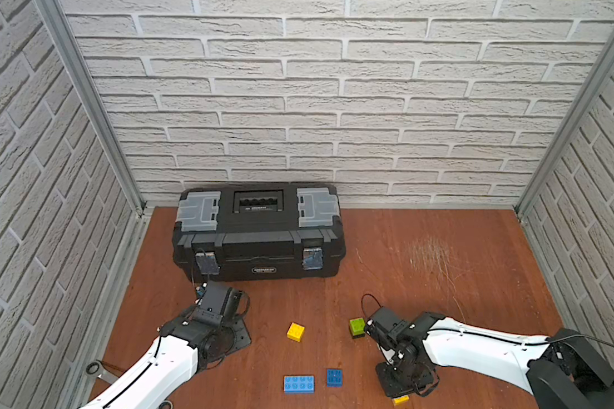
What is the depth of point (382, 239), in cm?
115.2
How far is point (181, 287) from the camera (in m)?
1.043
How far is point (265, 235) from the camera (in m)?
0.930
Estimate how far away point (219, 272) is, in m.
0.993
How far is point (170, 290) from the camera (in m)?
1.038
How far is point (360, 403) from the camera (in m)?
0.866
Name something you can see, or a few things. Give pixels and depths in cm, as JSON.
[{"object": "small blue lego brick", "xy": [335, 377], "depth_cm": 88.2}, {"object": "long blue lego brick", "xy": [293, 384], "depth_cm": 87.2}, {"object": "black plastic toolbox", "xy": [255, 232], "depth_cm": 93.4}]
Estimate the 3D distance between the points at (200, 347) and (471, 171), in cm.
93.7
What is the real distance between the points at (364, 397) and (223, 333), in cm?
36.5
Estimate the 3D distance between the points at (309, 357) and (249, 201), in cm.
40.4
